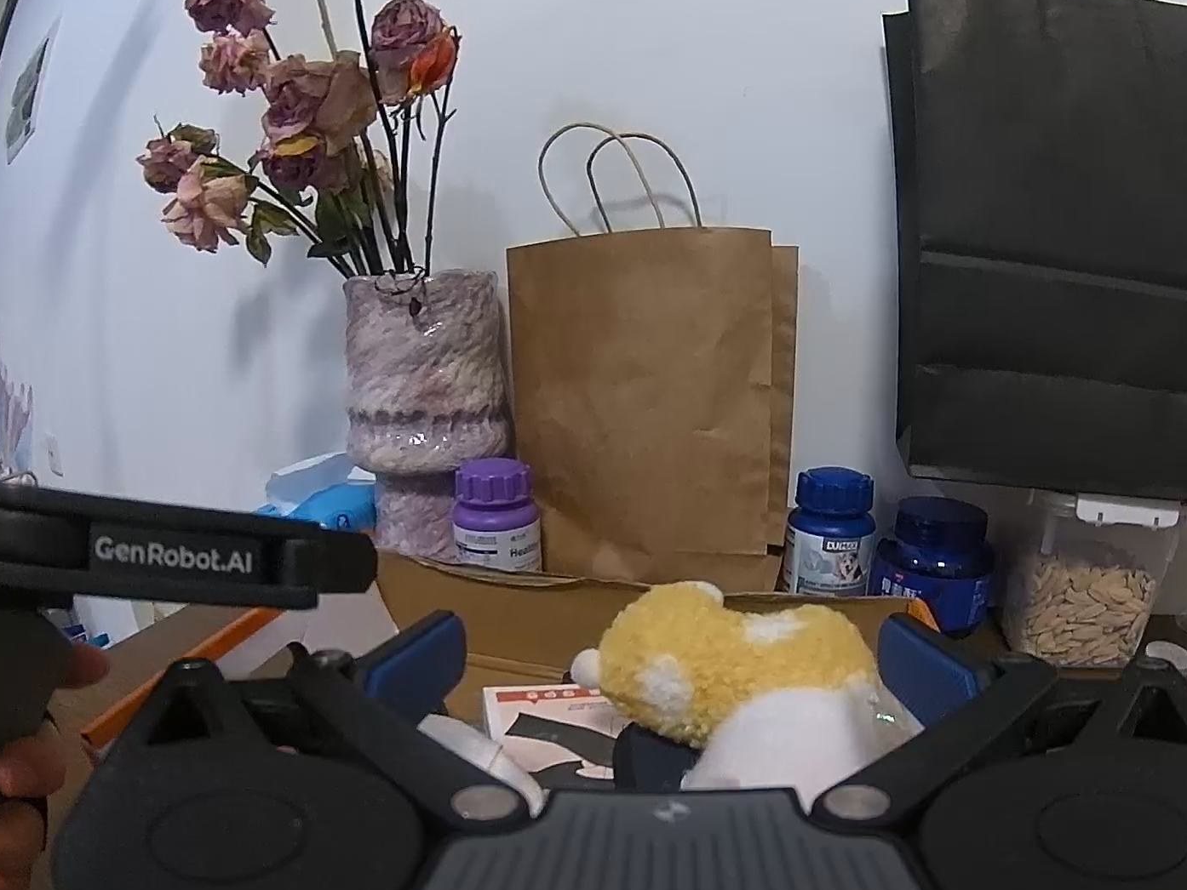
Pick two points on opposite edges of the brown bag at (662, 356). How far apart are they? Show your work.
Physical size ≈ 20.9 cm
Edge pixels: (513, 352), (793, 361)
Size in the image = √((793 − 513)² + (361 − 352)²) = 280 px
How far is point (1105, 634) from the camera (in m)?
0.34
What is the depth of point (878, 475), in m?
0.46
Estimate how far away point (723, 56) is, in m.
0.41
